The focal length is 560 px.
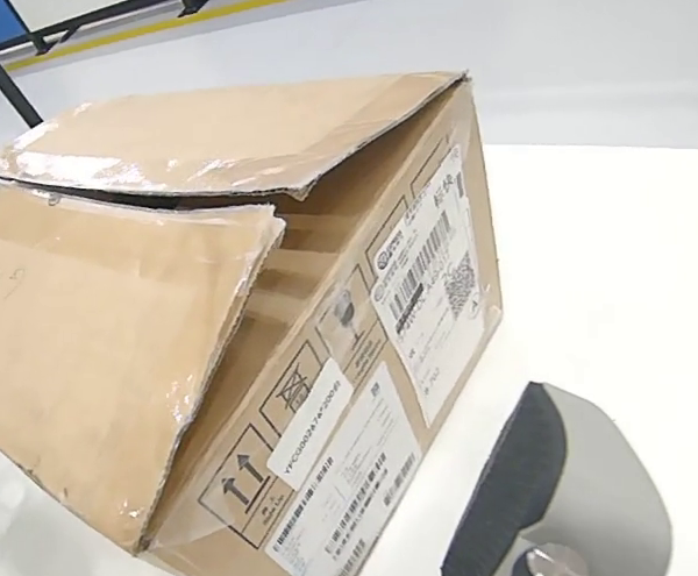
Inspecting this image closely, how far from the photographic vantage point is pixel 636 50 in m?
1.553

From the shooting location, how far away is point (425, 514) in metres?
0.310

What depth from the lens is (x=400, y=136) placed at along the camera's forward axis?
25.5cm

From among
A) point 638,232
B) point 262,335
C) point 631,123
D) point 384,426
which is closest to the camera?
point 262,335

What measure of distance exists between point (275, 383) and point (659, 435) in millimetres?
216

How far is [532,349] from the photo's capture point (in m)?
0.361

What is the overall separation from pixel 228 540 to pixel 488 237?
0.717 ft

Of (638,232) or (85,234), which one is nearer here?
(85,234)

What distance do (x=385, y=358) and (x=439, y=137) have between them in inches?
3.96

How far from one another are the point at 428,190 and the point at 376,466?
135 millimetres

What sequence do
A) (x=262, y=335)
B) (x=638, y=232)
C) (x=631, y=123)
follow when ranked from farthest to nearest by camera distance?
(x=631, y=123), (x=638, y=232), (x=262, y=335)

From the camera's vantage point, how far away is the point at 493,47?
177.6 cm

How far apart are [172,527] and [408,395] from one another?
0.155m

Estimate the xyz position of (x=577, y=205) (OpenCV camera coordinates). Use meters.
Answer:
(0.153, -0.052, 0.428)

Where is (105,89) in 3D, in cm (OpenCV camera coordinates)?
(-117.3, -93.0, 265.5)

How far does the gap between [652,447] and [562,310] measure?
99 millimetres

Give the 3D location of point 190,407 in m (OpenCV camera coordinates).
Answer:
(-0.051, 0.040, 0.170)

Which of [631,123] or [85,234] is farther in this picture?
[631,123]

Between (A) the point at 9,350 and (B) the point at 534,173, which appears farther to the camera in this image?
(B) the point at 534,173

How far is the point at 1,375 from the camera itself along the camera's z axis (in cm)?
22.1

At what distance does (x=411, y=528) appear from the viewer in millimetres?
306

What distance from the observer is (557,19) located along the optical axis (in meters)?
1.765

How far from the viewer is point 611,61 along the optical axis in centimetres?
155.4
